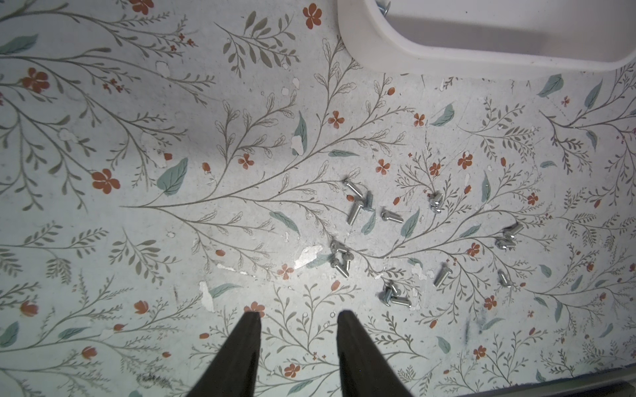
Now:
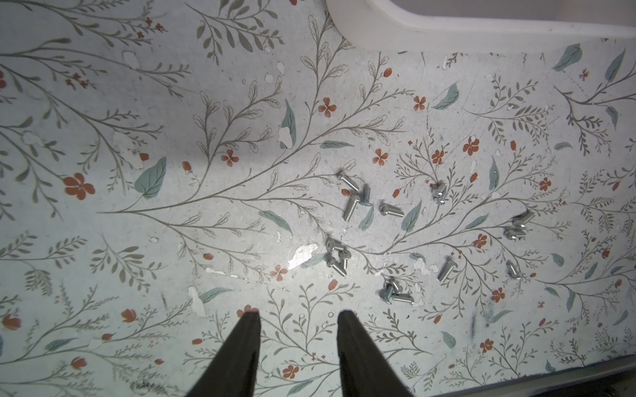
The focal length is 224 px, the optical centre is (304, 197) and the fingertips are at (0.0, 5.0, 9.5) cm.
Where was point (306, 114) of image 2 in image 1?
[317, 125]
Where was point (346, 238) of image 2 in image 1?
[349, 241]
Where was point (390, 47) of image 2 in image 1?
[394, 69]
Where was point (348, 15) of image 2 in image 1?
[359, 40]
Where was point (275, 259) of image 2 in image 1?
[283, 258]
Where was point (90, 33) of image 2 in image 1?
[128, 45]
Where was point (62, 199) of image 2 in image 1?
[89, 192]
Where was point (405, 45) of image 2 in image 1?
[408, 68]
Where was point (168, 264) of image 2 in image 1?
[182, 258]
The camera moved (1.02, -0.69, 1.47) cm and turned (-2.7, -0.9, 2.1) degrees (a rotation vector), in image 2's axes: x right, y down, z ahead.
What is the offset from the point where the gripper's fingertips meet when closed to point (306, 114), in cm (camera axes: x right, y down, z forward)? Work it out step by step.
Same point in image 1: (317, 125)
Lens distortion: small
With the camera's turn undone = (317, 125) rotated by (2.7, 0.9, -2.1) degrees = (318, 113)
Parallax in x = 318 - 306 = 12 px
Pixels from centre = 318 - 304 = 14 px
Depth = (focal length * move right - pixels from centre * move ahead) / parallax = (224 * 1.02 - 14 * 1.47) / 12 = (228.48 - 20.58) / 12 = 207.9 / 12 = 17.3 cm
Right of the camera ~ 0.2 cm
Down from the camera ~ -6.0 cm
Offset = (right, down, depth) - fingertips = (0.2, -6.0, 17.3) - (0.0, 5.0, 9.5) = (0.2, -11.0, 7.8) cm
Between the fingers? no
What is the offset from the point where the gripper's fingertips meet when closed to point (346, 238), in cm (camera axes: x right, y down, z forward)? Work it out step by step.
Same point in image 1: (349, 241)
Lens distortion: small
With the camera's turn undone = (349, 241) rotated by (2.7, 0.9, -2.1) degrees = (354, 229)
Parallax in y = 229 - 238 = -9 px, too small to triangulate
Depth by eye ~ 20.4 cm
Right of the camera = (x - centre x) * depth / focal length = (346 - 304) * 20.4 / 224 = 3.8 cm
Down from the camera = (y - centre y) * depth / focal length = (238 - 197) * 20.4 / 224 = 3.7 cm
Offset = (right, down, depth) - fingertips = (3.8, 3.7, 20.4) - (0.0, 5.0, 9.5) = (3.8, -1.3, 10.9) cm
Between the fingers? no
